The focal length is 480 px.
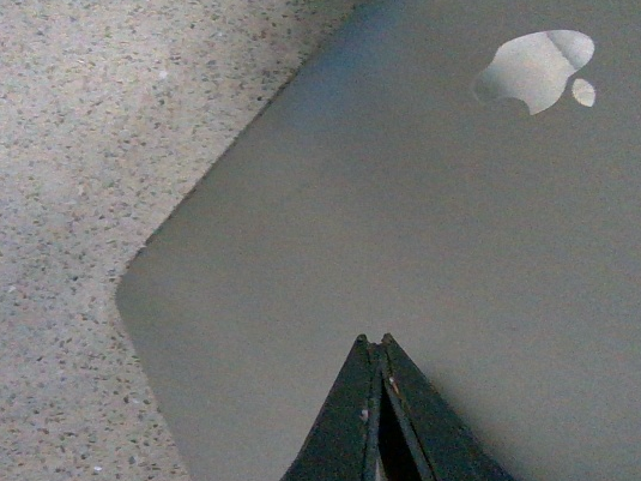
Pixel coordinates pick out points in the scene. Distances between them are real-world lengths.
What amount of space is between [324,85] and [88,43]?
0.404ft

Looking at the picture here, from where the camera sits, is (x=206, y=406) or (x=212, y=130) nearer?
(x=206, y=406)

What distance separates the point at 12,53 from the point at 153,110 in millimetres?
87

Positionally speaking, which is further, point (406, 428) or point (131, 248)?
point (131, 248)

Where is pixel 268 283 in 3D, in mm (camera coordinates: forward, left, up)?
(196, 21, -18)

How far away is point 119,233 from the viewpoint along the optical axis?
0.711 ft

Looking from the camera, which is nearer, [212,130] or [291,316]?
[291,316]

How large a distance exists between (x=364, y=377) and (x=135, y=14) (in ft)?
0.751

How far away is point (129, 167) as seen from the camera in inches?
8.76

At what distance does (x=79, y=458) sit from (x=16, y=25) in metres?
0.215

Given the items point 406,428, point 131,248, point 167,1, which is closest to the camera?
point 406,428

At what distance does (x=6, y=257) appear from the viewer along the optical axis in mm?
222

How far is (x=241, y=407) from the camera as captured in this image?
19.0cm

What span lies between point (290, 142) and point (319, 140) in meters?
0.013

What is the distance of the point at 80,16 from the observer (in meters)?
0.242

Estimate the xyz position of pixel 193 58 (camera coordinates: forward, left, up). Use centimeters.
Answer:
(22.9, 6.0, 8.7)

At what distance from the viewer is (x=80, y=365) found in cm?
20.7

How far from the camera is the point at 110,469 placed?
0.196m

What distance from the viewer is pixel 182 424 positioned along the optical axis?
194 millimetres

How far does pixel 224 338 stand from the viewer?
19.6 centimetres

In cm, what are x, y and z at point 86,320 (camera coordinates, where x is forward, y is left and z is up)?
(21.1, 10.4, -3.6)

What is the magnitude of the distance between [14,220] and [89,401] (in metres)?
0.093

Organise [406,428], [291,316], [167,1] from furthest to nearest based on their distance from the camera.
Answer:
[167,1] > [291,316] > [406,428]
